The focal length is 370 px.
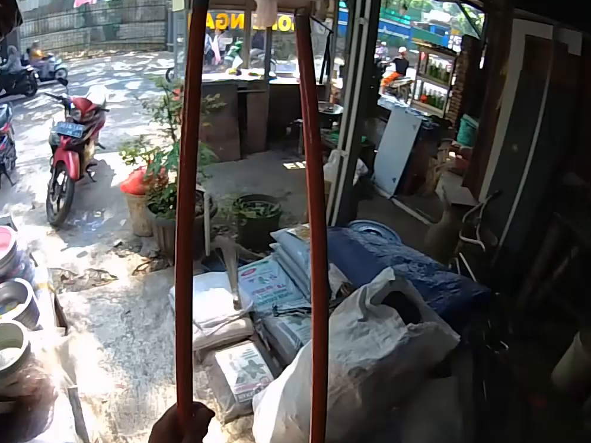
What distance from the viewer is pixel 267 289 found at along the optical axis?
2.049 meters

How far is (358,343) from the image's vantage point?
1081mm

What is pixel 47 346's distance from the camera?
3.562 feet

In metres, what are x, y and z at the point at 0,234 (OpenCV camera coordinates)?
(-1.262, 0.033, 1.200)

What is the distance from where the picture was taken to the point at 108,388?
1457mm

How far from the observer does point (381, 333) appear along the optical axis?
42.74 inches

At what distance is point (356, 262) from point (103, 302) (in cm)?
148.3

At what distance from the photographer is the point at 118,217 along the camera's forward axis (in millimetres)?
2792

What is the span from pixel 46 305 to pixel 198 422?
1361 mm

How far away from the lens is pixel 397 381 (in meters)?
1.026

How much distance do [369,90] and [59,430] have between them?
6.690 ft

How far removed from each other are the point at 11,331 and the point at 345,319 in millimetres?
1176

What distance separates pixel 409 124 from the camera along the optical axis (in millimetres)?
3410

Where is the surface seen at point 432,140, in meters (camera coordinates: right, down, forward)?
(1.366, -0.805, 3.397)

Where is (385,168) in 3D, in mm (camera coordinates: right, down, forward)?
(952, -559, 3764)

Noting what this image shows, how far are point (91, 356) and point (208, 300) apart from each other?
707 millimetres

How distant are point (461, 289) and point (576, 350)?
3.733 feet

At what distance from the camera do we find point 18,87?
21.483 feet
